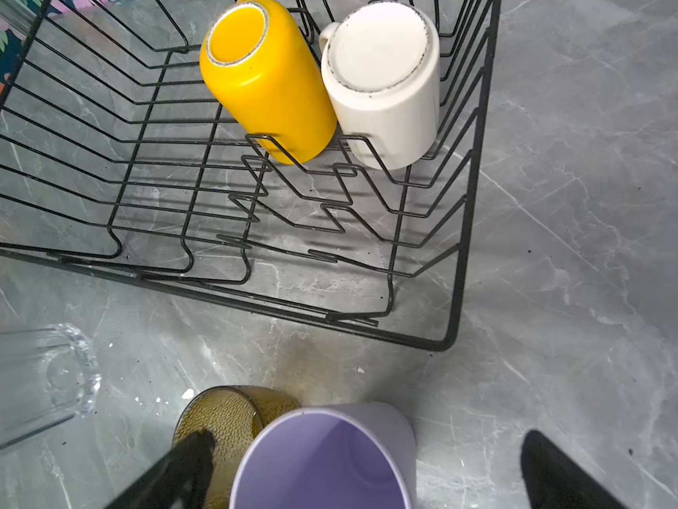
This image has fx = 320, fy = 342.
How should I move, left or right, to get my gripper in line with the yellow mug at pixel (260, 70)? Answer in a sentence.
Aligning the TCP with the yellow mug at pixel (260, 70) requires a shift to the left.
What forward advance puts the fingertips level with the lilac tumbler at pixel (326, 477)? Answer in a sentence.
The along-axis distance from the fingertips to the lilac tumbler at pixel (326, 477) works out to 72 millimeters.
Which vertical adjustment, up or down in the camera picture, aims the jaws straight at the lilac tumbler at pixel (326, 477)? Answer in a sentence.
Judging by the wrist camera, the tool tip reaches alignment with the lilac tumbler at pixel (326, 477) by moving down.
The lilac tumbler at pixel (326, 477), relative to the gripper: left side or right side? Answer in a sentence.
In this image, the lilac tumbler at pixel (326, 477) sits on the gripper's left.
whats the distance to the white mug at pixel (380, 50) from the gripper fingers
Answer in a sentence.
The Euclidean distance from the gripper fingertips to the white mug at pixel (380, 50) is 220 millimeters.
Distance the end effector must still advance to draw level with the yellow mug at pixel (260, 70)? Answer in a sentence.
Along the gripper's pointing direction, the yellow mug at pixel (260, 70) lies ahead of the fingertips by 192 millimeters.
To line the tool tip up with the yellow mug at pixel (260, 70), do you move up or down in the image? Answer in a sentence.
Judging by the wrist camera, the tool tip reaches alignment with the yellow mug at pixel (260, 70) by moving up.
